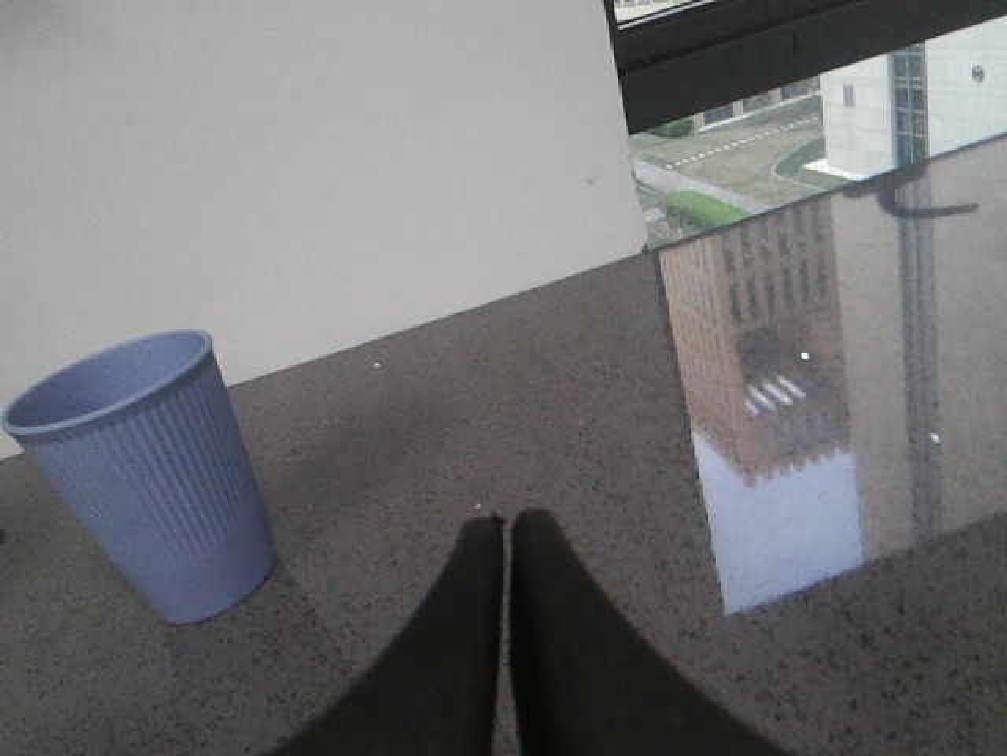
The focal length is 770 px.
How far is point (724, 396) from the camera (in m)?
0.393
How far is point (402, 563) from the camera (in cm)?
33.6
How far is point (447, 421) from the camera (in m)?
0.444
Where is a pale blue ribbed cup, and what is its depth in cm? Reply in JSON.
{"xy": [131, 432], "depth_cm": 28.7}
